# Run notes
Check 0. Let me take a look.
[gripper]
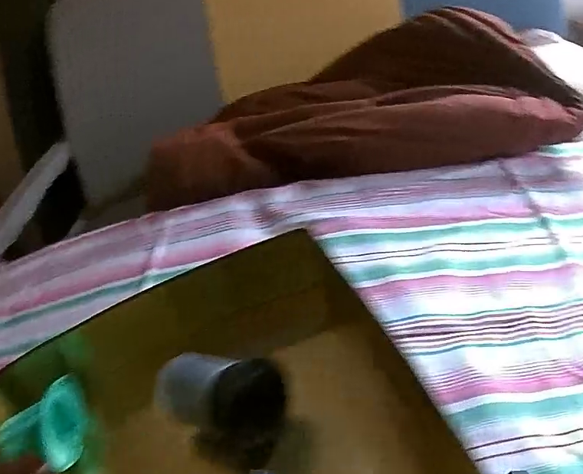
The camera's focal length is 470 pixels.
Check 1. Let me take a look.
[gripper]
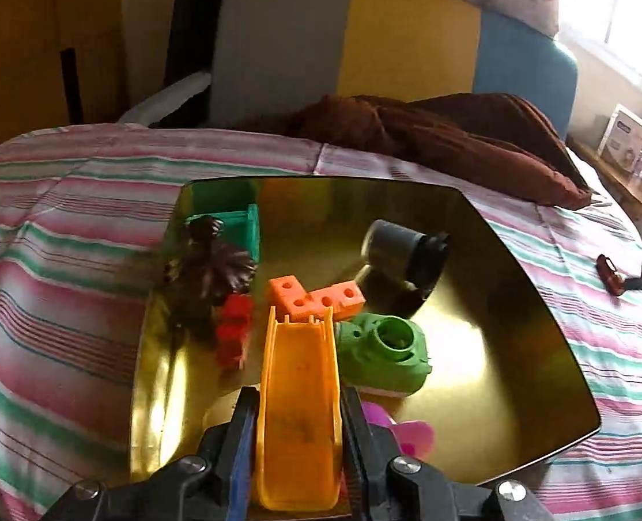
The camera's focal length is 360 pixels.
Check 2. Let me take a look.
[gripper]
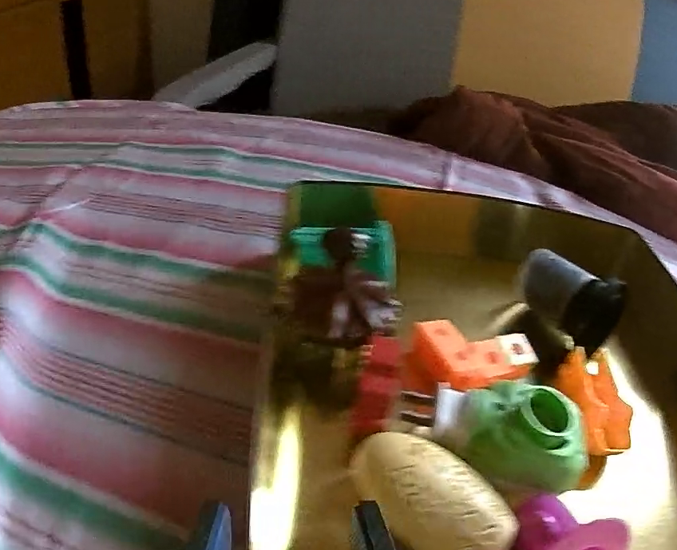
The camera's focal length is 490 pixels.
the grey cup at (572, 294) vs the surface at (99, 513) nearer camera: the surface at (99, 513)
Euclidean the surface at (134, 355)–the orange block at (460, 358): 179 millimeters
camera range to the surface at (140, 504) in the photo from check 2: 186 millimeters
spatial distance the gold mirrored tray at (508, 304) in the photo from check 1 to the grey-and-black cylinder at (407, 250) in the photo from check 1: 104 millimeters
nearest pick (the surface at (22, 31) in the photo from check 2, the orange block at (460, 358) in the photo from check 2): the orange block at (460, 358) in the photo from check 2
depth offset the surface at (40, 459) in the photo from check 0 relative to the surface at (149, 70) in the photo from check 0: -696 millimeters
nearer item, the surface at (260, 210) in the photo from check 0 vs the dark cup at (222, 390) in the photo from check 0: the dark cup at (222, 390) in the photo from check 0
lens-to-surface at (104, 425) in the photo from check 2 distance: 218 millimeters
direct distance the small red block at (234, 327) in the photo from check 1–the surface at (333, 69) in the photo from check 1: 913 millimeters
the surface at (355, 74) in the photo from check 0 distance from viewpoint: 658 millimeters
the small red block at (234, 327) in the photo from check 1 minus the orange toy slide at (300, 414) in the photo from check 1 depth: 96 millimeters
